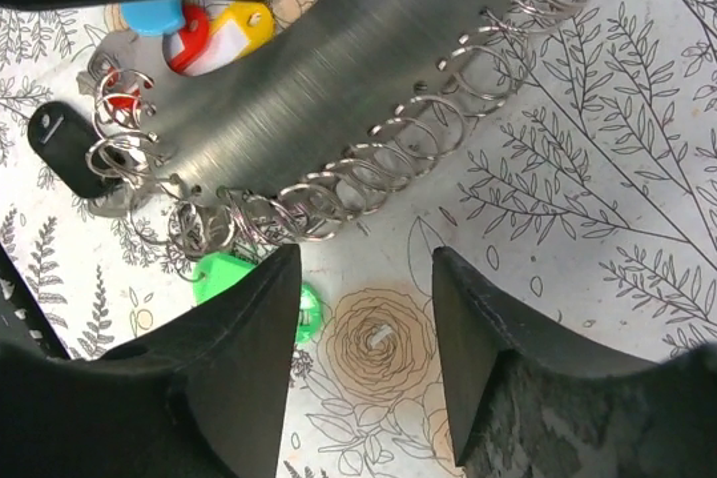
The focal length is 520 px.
In an image editor, if I drag the gripper horizontally until it overlaps the black tag @ (x=60, y=135), which direction, left or right, do I drag?
left

If the photo were a map with north at the top, would the black tag @ (x=60, y=135) be north of the bright green-capped key @ (x=220, y=269)?
yes

With image rows numbered from the top starting at zero, is the row number of the bright green-capped key @ (x=220, y=269) smaller than that of the black tag @ (x=60, y=135)?
no

Judging by the camera image, is 'the gripper is not to the left of the bright green-capped key @ (x=220, y=269)' false or true?
true

